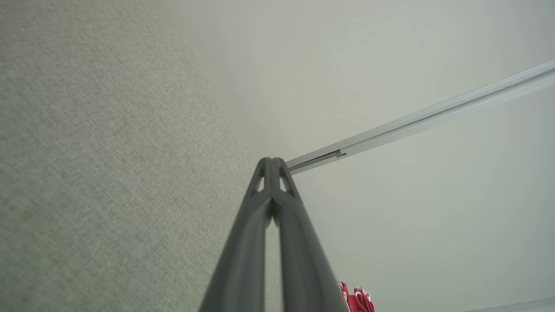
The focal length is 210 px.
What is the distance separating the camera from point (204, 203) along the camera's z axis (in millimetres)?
229

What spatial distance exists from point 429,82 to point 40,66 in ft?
2.50

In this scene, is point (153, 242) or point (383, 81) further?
point (383, 81)

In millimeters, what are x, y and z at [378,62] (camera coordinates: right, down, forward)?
(287, -244, 595)

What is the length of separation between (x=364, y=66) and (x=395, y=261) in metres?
0.81

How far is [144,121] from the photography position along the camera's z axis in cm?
20.3

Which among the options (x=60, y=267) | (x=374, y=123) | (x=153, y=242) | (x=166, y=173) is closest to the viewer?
(x=60, y=267)

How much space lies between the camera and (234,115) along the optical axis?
37.6 cm

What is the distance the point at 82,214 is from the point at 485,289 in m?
1.29

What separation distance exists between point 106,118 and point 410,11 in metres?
0.68

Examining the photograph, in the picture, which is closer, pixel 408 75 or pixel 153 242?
pixel 153 242

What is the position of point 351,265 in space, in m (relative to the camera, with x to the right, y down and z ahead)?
(0.337, 0.525, 0.945)

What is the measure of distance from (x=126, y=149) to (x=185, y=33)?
0.834 feet

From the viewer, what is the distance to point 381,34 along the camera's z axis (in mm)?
567

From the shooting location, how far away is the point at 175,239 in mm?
185

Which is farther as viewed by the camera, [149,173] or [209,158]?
[209,158]

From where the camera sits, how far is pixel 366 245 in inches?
34.63

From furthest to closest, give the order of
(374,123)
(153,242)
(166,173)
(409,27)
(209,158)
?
(374,123) > (409,27) > (209,158) > (166,173) > (153,242)

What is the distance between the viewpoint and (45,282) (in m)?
0.11

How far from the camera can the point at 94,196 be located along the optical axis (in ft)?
0.47

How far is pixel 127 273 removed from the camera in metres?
0.15

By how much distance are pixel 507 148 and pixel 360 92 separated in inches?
18.51

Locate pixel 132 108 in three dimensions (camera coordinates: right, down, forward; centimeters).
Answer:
(-13.5, -3.8, 19.8)
